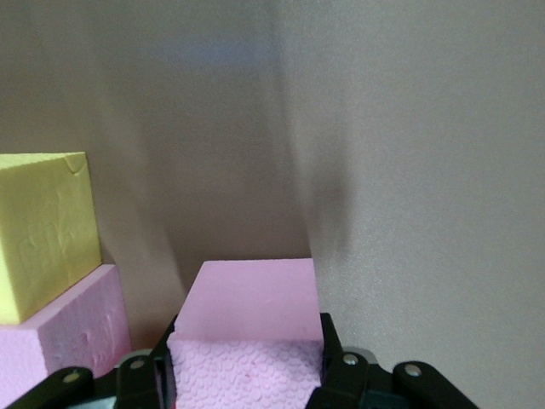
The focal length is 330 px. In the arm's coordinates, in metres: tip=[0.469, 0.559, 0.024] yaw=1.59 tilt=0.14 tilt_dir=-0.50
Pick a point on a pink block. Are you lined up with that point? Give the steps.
Pink block: pixel (252, 327)
Where the gripper would land: (252, 325)
Error right in the image ≈ 0.004 m
Error up in the image ≈ 0.023 m
Image right, in the arm's axes = (cos(yaw), sin(yaw)) = (cos(1.59), sin(1.59)) = (-0.019, 1.000)
Image up, in the arm's axes = (-sin(yaw), cos(yaw)) = (-1.000, -0.019)
Move = error right × image right + error up × image up = 0.004 × (-0.019, 1.000) + 0.023 × (-1.000, -0.019) = (-0.023, 0.004) m
Target = tip + move = (0.469, 0.559) + (-0.023, 0.004) = (0.446, 0.563) m
Distance to move = √((-0.023)² + 0.004²) = 0.023 m
Lined up (within 0.02 m)? 0.023 ≥ 0.02, so no
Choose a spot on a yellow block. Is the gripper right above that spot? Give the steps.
Yellow block: pixel (43, 229)
Where the gripper would land: (252, 325)
Error right in the image ≈ -0.091 m
Error up in the image ≈ 0.054 m
Image right, in the arm's axes = (cos(yaw), sin(yaw)) = (cos(1.59), sin(1.59)) = (-0.019, 1.000)
Image up, in the arm's axes = (-sin(yaw), cos(yaw)) = (-1.000, -0.019)
Move = error right × image right + error up × image up = -0.091 × (-0.019, 1.000) + 0.054 × (-1.000, -0.019) = (-0.052, -0.092) m
Target = tip + move = (0.469, 0.559) + (-0.052, -0.092) = (0.417, 0.467) m
Distance to move = √((-0.052)² + (-0.092)²) = 0.106 m
Lined up (within 0.02 m)? 0.106 ≥ 0.02, so no
